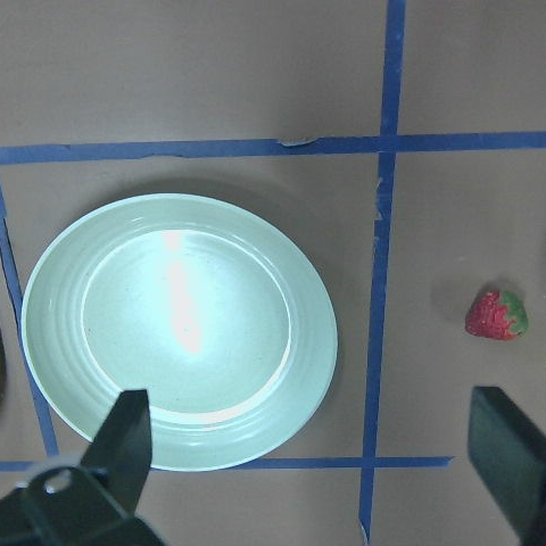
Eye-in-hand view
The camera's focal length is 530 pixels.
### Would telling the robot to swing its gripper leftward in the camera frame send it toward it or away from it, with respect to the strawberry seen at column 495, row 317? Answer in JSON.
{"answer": "away from it"}

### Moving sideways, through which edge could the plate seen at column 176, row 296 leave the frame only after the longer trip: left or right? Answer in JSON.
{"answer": "right"}

